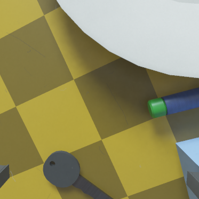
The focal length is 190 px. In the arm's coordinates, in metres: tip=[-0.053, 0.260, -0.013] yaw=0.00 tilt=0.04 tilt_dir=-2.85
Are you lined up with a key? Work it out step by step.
Key: at (71, 175)
Spot straight below the gripper: (98, 148)
Offset right in the picture ≈ -0.018 m
Offset up in the picture ≈ -0.019 m
Picture right, in the arm's axes = (cos(yaw), sin(yaw)) = (cos(0.00), sin(0.00)) = (1.000, 0.000)
Picture up, in the arm's axes = (-sin(yaw), cos(yaw)) = (0.000, 1.000)
Move = offset right × picture right + offset up × picture up = -0.018 × (1.000, 0.000) + (-0.019) × (0.000, 1.000) = (-0.018, -0.019) m
Target = tip + move = (-0.053, 0.260) + (-0.018, -0.019) = (-0.071, 0.241) m
Length of the move = √((-0.018)² + (-0.019)²) = 0.026 m
Lined up (within 0.02 m)? 0.026 ≥ 0.02, so no
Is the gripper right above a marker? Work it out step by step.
Marker: at (187, 100)
Spot straight below the gripper: (98, 148)
Offset right in the picture ≈ 0.050 m
Offset up in the picture ≈ 0.036 m
Picture right, in the arm's axes = (cos(yaw), sin(yaw)) = (cos(0.00), sin(0.00)) = (1.000, 0.000)
Picture up, in the arm's axes = (-sin(yaw), cos(yaw)) = (0.000, 1.000)
Move = offset right × picture right + offset up × picture up = 0.050 × (1.000, 0.000) + 0.036 × (0.000, 1.000) = (0.050, 0.036) m
Target = tip + move = (-0.053, 0.260) + (0.050, 0.036) = (-0.003, 0.296) m
Length of the move = √(0.050² + 0.036²) = 0.062 m
Lined up (within 0.02 m)? 0.062 ≥ 0.02, so no
